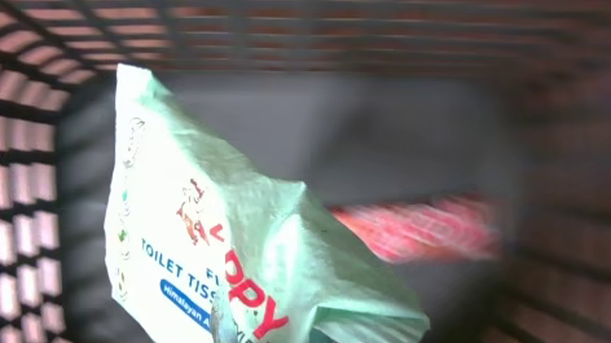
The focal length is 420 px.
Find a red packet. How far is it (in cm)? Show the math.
Pixel: (412, 229)
Edges: (415, 203), (419, 259)
Apparent span = √((419 - 415)² + (259 - 203)²) = 56 px
Actual span ≈ 4.4 cm
Distance = focal length × actual span / apparent span = 420 × 4.4 / 56 = 33.0 cm
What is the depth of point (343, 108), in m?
0.325
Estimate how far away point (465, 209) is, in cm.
32.8
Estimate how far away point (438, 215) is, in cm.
32.5
